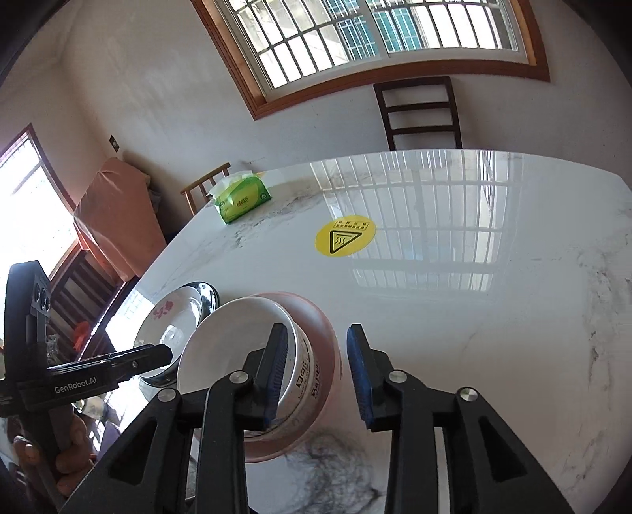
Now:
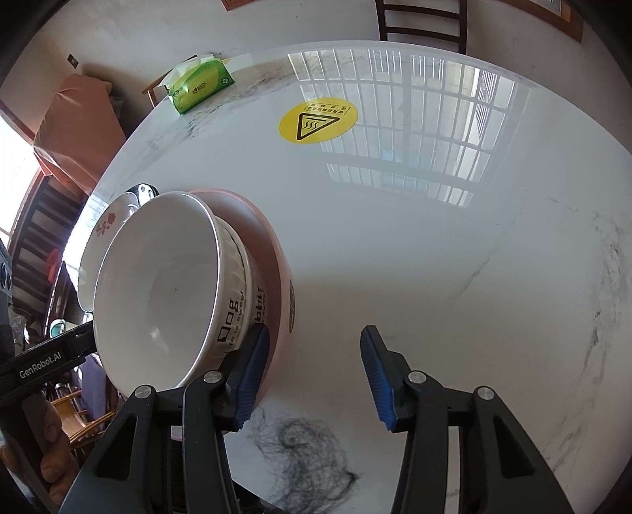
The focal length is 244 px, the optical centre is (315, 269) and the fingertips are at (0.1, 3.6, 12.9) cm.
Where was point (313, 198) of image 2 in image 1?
[348, 298]
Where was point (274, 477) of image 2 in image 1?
[295, 487]
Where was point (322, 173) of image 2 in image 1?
[352, 280]
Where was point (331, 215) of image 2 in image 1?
[364, 309]
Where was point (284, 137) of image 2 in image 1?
[319, 251]
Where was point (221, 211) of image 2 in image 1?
[291, 311]
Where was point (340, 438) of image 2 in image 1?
[370, 455]
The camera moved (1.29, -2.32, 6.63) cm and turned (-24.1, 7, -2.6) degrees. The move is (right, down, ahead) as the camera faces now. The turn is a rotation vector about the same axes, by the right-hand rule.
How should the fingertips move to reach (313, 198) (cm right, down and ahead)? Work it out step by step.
In image 1: (348, 298)
Lens distortion: too large to triangulate
Estimated depth ≈ 20.6 cm
Right of the camera ≈ -0.2 cm
Down from the camera ≈ -6.2 cm
From the fingertips = (right, down, depth) - fingertips = (-0.2, -6.2, 20.6) - (0.1, 3.6, 12.9) = (-0.3, -9.8, 7.7) cm
Between the fingers? no
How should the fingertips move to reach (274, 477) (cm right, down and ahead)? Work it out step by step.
In image 1: (295, 487)
Lens distortion: too large to triangulate
Estimated depth ≈ 13.5 cm
Right of the camera ≈ -3.2 cm
Down from the camera ≈ 16.1 cm
From the fingertips = (right, down, depth) - fingertips = (-3.2, 16.1, 13.5) - (0.1, 3.6, 12.9) = (-3.3, 12.5, 0.6) cm
Between the fingers? no
